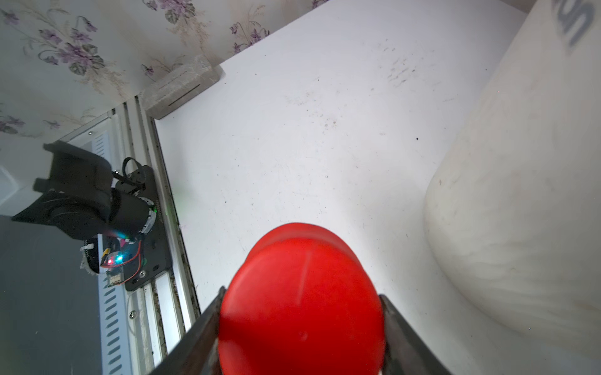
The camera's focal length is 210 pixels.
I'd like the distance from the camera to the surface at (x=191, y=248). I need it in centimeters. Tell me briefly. I'd say 32.5 cm.
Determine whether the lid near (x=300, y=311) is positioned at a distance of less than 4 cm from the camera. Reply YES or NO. NO
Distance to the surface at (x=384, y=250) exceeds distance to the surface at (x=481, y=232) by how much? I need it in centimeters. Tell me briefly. The surface at (x=384, y=250) is 11.6 cm farther back.
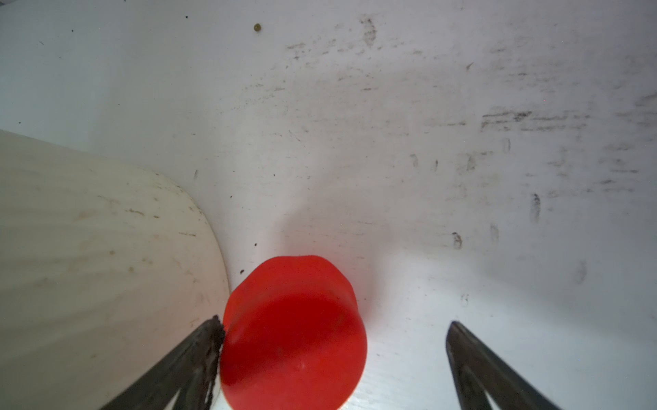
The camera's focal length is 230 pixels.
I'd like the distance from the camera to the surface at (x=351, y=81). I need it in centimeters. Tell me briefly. I'd say 14.7 cm.
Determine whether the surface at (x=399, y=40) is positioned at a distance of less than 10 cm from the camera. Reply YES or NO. NO
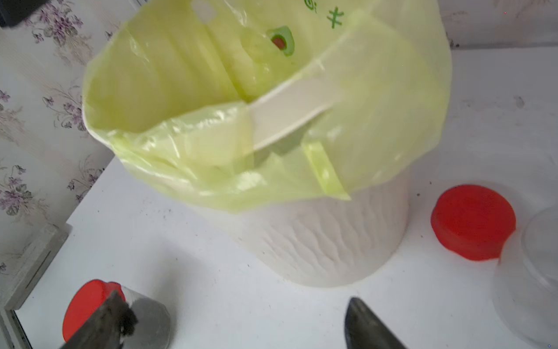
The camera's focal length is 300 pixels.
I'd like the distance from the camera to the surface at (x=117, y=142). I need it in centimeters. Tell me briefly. I'd say 15.6 cm.
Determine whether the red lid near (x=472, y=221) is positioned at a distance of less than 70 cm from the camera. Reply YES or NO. YES
